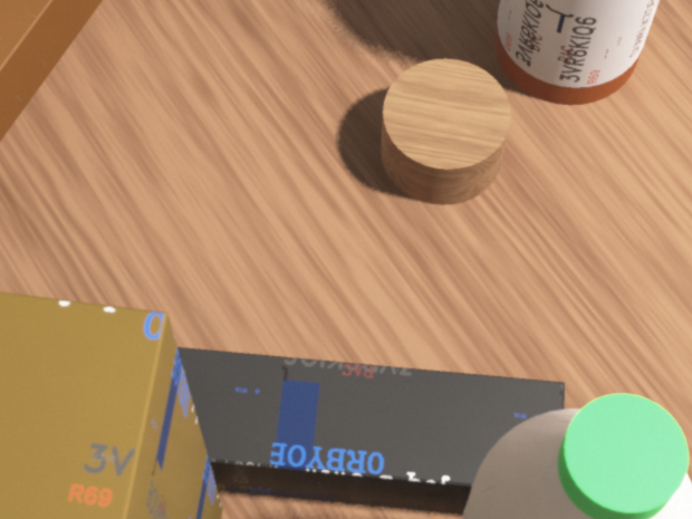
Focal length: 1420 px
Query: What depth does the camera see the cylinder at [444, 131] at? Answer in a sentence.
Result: Its depth is about 59.0 cm.
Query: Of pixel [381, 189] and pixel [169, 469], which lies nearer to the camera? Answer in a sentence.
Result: I'd say pixel [169, 469].
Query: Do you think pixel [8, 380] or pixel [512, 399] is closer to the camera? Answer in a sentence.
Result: That would be pixel [8, 380].
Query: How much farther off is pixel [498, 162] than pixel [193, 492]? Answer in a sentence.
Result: That's about 13.7 cm.
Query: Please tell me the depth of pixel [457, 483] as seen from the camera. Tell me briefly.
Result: About 51.8 cm.
